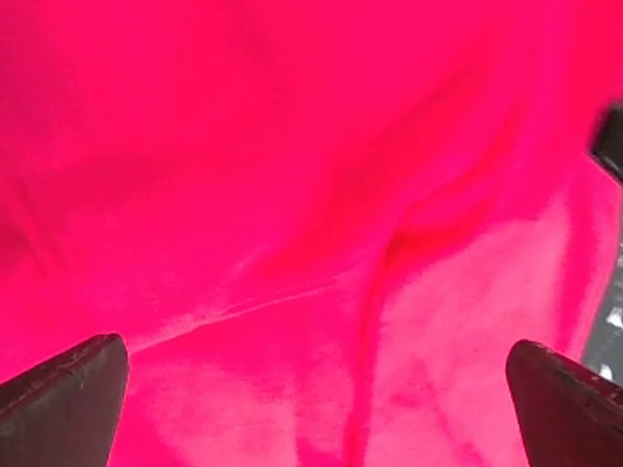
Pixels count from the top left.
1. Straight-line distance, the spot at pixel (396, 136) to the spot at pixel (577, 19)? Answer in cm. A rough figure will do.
approximately 7 centimeters
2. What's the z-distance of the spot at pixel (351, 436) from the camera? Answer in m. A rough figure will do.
approximately 0.24 meters
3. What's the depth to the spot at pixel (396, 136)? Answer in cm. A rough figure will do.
approximately 19 centimeters
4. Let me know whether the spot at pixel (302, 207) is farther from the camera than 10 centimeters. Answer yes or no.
yes
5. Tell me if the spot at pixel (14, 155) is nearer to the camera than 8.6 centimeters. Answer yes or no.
no
